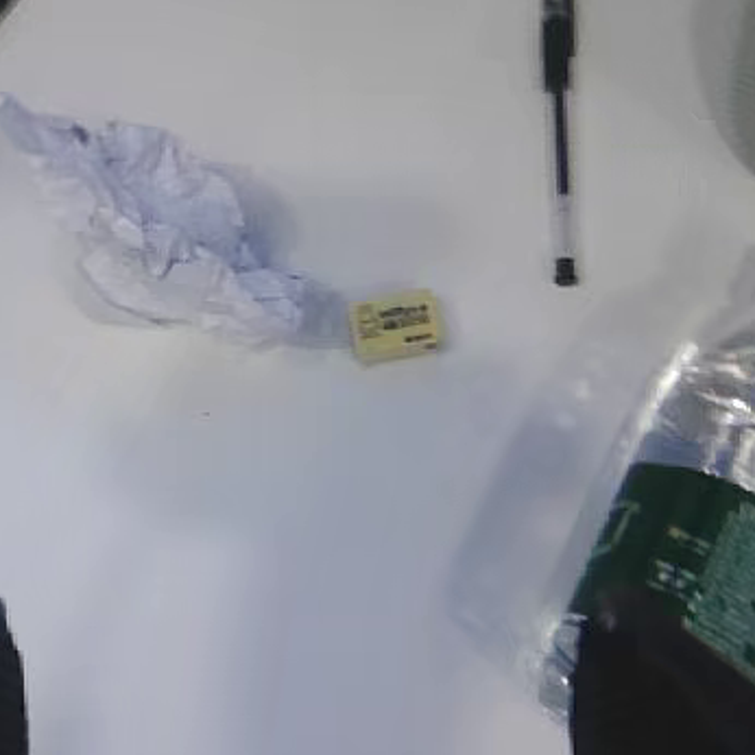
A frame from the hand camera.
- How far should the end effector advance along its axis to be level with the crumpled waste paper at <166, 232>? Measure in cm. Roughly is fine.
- 26 cm
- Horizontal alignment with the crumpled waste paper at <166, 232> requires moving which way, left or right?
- left
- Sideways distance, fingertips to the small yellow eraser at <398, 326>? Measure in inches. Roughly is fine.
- 2 in to the right
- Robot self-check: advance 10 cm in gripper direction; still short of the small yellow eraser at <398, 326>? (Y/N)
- Y
